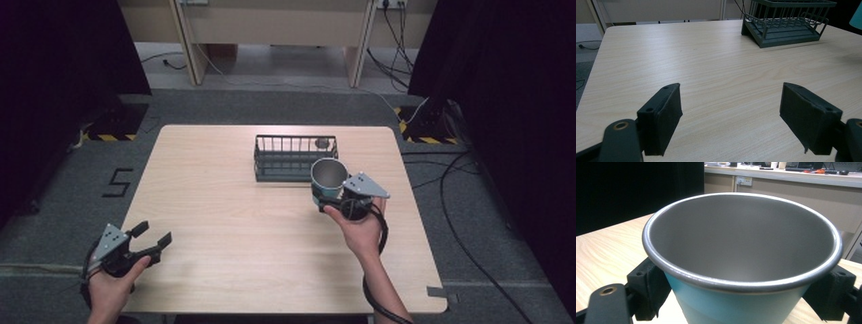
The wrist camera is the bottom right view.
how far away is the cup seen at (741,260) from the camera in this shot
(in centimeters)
Roughly 15.1 centimeters

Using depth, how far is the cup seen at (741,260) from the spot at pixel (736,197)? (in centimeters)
Roughly 6.3 centimeters

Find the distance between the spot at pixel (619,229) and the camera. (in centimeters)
Roughly 48.0 centimeters

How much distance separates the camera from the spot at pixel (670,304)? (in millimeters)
Roughly 245 millimeters

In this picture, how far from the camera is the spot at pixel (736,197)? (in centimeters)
Roughly 12.5 centimeters

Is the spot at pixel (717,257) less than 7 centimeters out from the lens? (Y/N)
N

